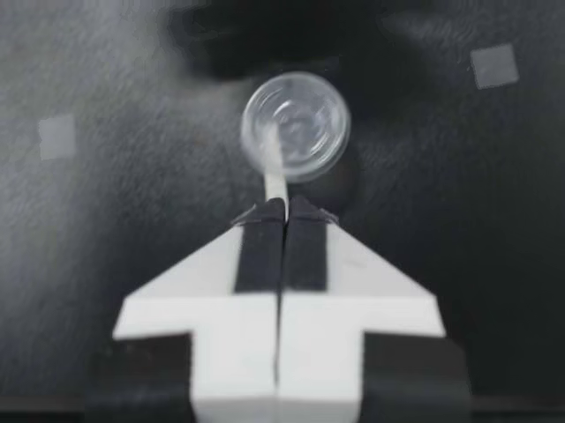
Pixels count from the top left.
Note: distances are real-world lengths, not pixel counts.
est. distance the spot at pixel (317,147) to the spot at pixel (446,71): 3 inches
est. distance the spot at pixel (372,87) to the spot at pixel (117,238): 6 inches
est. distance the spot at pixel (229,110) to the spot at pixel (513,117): 5 inches
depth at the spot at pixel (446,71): 11 inches
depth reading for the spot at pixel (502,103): 11 inches
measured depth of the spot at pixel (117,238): 11 inches
